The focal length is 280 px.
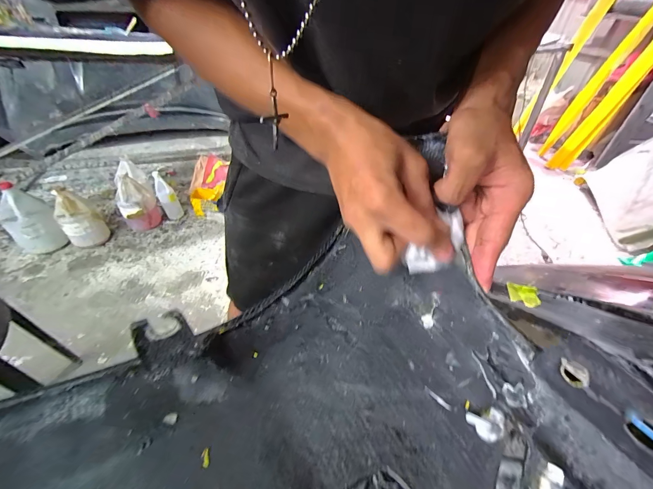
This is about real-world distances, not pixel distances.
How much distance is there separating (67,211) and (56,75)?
4.867ft

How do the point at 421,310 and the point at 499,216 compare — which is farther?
the point at 421,310

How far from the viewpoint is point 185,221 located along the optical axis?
5.127ft

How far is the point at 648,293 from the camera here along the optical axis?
415 millimetres

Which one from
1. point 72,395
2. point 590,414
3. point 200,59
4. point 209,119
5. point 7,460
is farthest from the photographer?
point 209,119

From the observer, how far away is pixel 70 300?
1145mm

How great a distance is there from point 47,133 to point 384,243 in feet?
8.674

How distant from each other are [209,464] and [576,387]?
0.224m

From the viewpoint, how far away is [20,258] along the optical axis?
129.2cm

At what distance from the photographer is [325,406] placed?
213mm

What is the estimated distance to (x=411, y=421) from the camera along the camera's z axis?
19.7 cm

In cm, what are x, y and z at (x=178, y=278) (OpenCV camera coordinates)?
(-65.8, 15.3, 124.9)

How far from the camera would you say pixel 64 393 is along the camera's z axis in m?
0.208

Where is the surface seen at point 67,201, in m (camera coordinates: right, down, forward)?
(-1.129, -0.186, 1.224)

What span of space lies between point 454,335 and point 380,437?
3.60 inches

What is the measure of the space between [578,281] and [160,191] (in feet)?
5.454

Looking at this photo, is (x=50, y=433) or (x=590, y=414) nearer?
(x=590, y=414)

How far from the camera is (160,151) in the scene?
6.889 feet

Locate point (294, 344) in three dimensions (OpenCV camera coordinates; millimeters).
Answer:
(-29, 89, 251)

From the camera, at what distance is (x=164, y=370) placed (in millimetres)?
193

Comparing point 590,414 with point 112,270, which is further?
point 112,270

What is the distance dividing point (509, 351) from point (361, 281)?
0.128 metres

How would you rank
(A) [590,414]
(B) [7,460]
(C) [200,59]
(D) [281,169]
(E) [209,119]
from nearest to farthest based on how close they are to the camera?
(A) [590,414] < (B) [7,460] < (C) [200,59] < (D) [281,169] < (E) [209,119]
